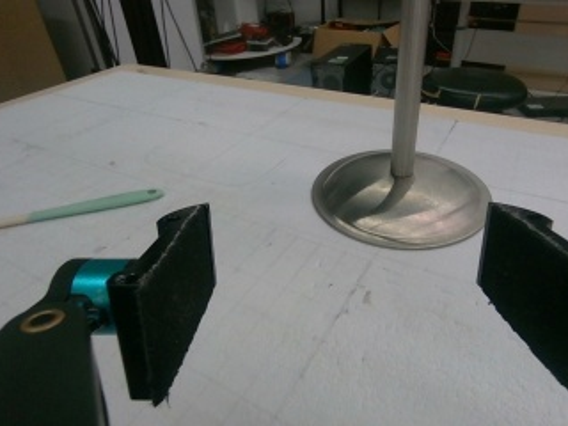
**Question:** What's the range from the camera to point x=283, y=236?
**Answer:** Maybe 28.6 cm.

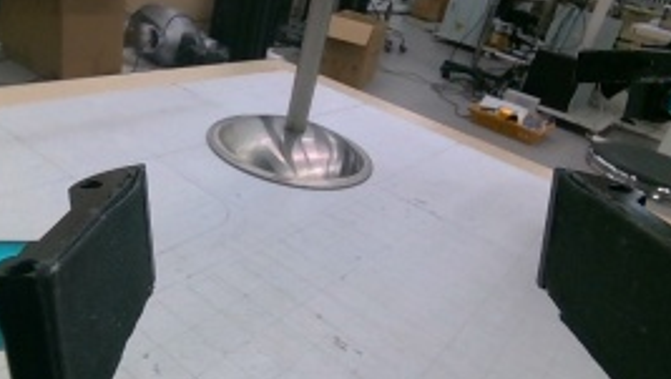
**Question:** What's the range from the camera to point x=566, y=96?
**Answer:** Maybe 341.8 cm.

